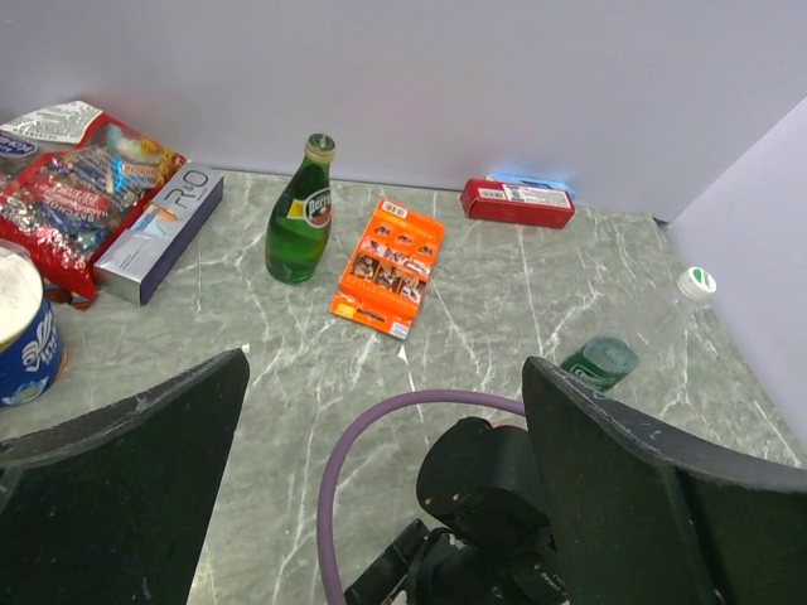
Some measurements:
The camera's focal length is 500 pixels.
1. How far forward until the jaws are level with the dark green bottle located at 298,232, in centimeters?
30.7
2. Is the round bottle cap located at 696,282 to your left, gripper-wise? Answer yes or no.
No
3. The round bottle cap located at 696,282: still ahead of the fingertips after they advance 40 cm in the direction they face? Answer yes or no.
No
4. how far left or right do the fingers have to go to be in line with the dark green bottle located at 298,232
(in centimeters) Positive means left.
10.7
